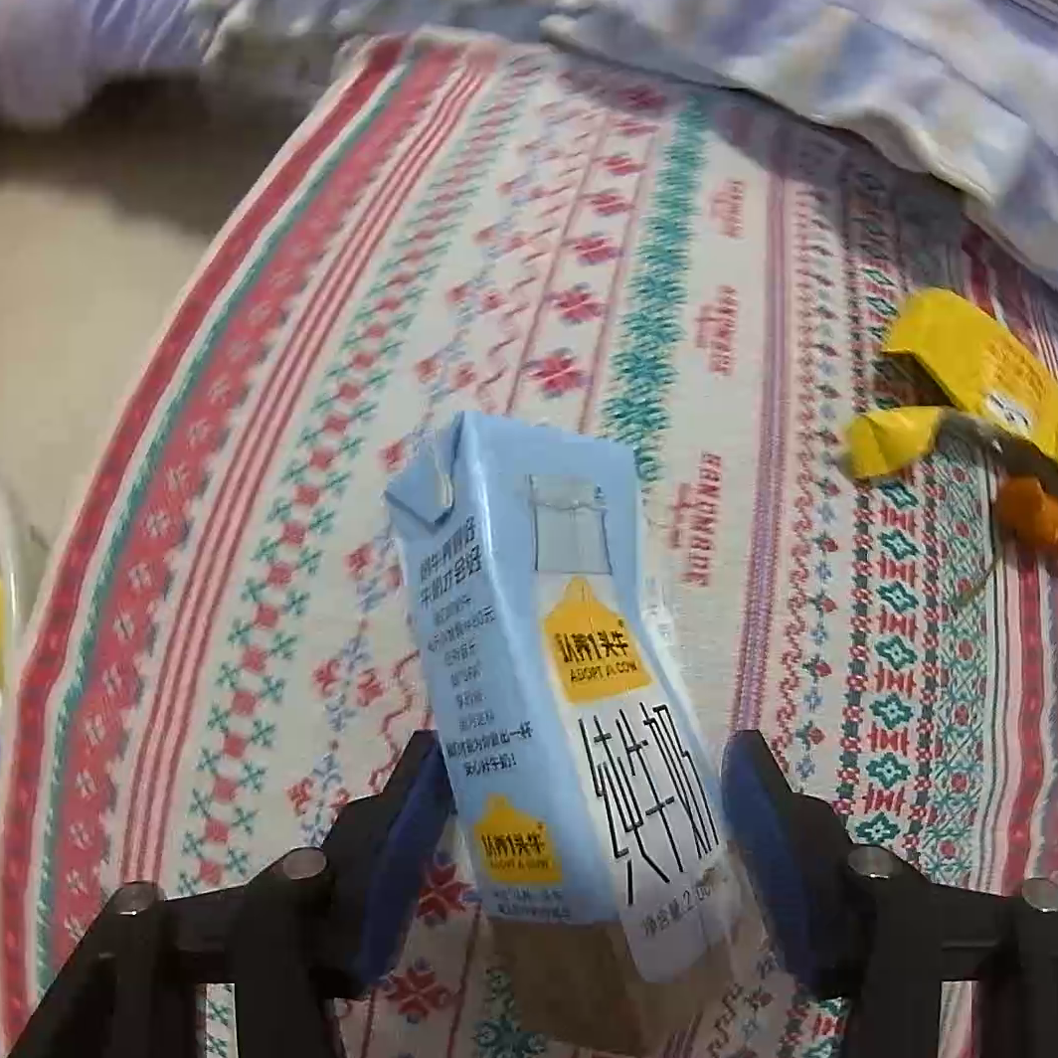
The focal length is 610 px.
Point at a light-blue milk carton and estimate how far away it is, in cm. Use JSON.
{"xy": [550, 672], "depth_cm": 9.7}
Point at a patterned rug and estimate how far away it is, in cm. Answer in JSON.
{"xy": [889, 713], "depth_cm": 15.6}
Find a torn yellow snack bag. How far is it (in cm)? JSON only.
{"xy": [977, 376], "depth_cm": 17.7}
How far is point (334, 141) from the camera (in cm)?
17.8
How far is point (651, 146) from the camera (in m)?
0.20
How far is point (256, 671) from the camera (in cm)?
12.8
